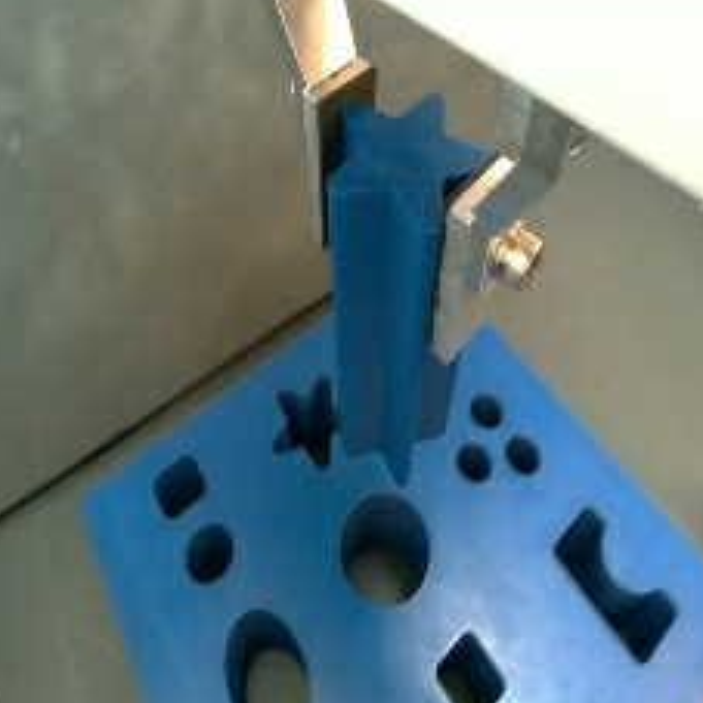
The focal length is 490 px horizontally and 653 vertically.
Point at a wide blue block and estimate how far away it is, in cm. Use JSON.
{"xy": [215, 549], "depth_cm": 24.2}
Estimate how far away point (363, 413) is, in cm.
16.6
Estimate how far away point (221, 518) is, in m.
0.236
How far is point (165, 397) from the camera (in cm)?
32.0
